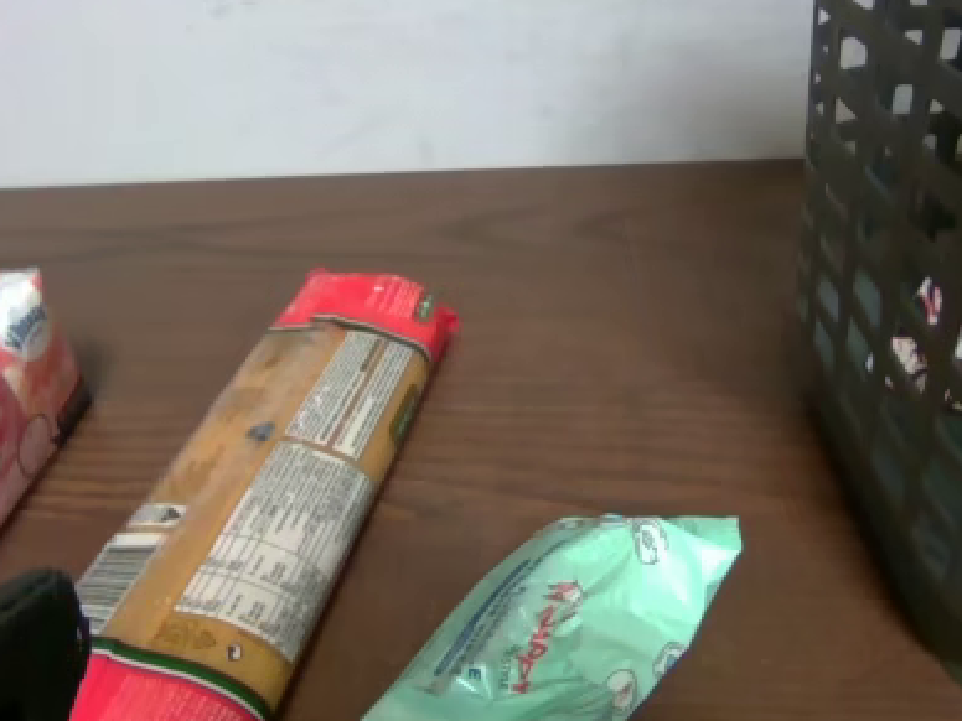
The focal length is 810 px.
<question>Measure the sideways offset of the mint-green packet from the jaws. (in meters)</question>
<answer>0.026 m right.</answer>
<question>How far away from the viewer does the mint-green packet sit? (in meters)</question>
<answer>0.224 m.</answer>
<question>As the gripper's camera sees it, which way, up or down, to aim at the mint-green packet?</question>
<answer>Down.</answer>
